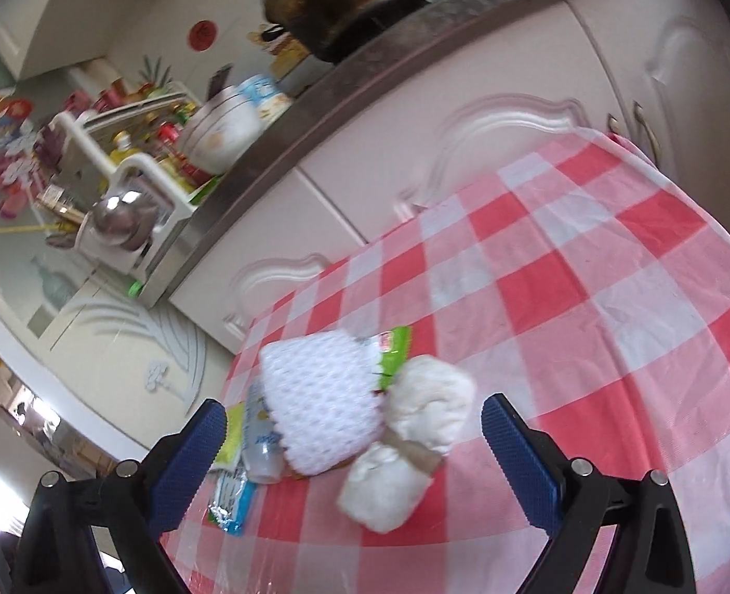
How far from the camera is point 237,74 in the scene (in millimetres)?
690

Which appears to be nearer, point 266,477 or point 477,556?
point 477,556

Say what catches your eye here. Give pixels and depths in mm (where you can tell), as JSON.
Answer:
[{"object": "foam net", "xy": [321, 402]}, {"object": "tissue wad", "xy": [384, 489], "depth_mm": 133}]

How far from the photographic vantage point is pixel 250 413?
9.49 inches

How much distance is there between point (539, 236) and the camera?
0.219 m

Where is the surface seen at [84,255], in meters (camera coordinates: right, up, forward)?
(-0.605, 0.099, 0.488)

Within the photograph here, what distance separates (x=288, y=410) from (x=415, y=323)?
127 mm

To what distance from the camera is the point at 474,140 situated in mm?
322

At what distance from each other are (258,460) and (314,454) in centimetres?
8.3

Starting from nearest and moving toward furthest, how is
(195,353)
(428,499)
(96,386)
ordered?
(428,499) < (96,386) < (195,353)

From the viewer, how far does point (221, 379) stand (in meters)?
0.675

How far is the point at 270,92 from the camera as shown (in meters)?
0.471

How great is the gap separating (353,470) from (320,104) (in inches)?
13.10

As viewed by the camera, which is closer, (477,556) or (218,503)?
(477,556)

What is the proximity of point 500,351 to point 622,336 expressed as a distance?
0.253 feet

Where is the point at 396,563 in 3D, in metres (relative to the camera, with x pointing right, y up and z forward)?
(0.018, -0.140, 0.124)

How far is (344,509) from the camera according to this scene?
13.8cm

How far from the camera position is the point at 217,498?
23.1cm
